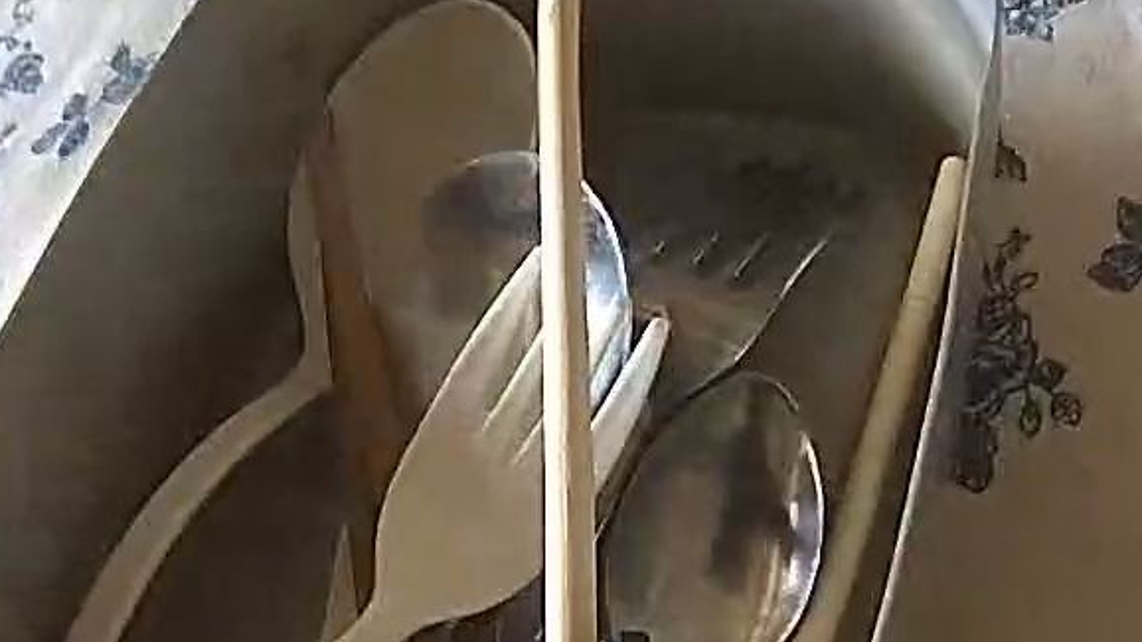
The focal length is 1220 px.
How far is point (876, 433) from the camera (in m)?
0.167
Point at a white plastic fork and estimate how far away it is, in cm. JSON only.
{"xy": [461, 484], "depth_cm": 16.0}
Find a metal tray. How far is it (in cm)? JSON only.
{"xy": [105, 307], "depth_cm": 17.1}
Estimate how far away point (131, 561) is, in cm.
16.8
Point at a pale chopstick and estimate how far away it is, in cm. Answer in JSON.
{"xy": [564, 267], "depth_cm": 15.2}
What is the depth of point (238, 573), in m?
0.172
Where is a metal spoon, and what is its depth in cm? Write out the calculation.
Pixel: (737, 524)
Endpoints: (653, 435), (789, 641)
Apparent size = sqrt((789 - 653)^2 + (641 - 435)^2) = 247 px
Real size ≈ 3.3 cm
Depth = focal length * real size / apparent size = 1220 * 3.3 / 247 = 16.3 cm
